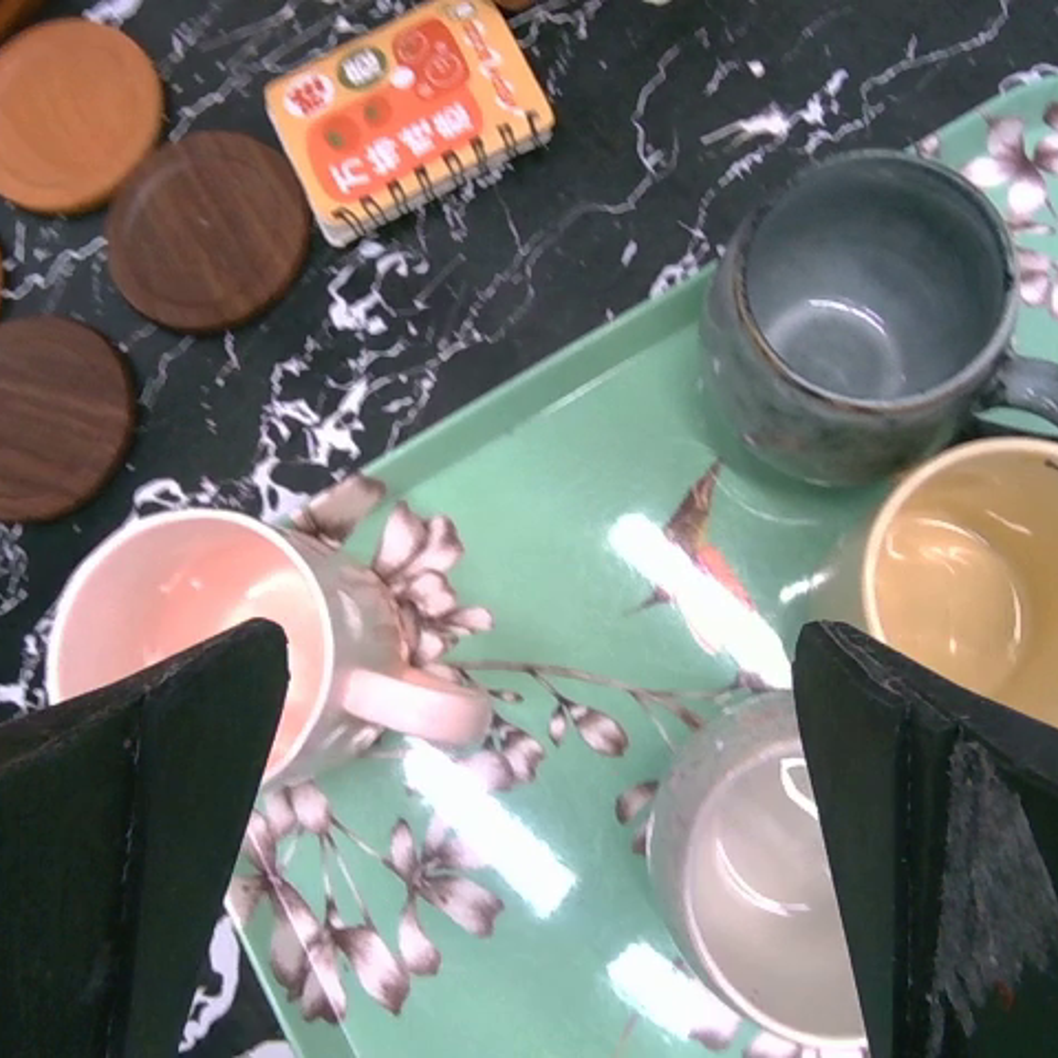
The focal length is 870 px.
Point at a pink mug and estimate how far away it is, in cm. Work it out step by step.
Pixel: (175, 578)
Endpoints: (71, 577), (484, 733)
Apparent size = √((484 - 71)² + (733 - 577)²) = 441 px
Physical size ≈ 13.1 cm
Depth = focal length × physical size / apparent size = 870 × 13.1 / 441 = 25.8 cm
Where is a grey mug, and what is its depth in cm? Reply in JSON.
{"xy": [860, 298], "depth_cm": 32.5}
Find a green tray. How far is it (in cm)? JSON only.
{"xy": [448, 904], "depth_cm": 31.7}
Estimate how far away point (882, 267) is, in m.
0.307
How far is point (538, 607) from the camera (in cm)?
32.9
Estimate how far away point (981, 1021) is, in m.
0.085
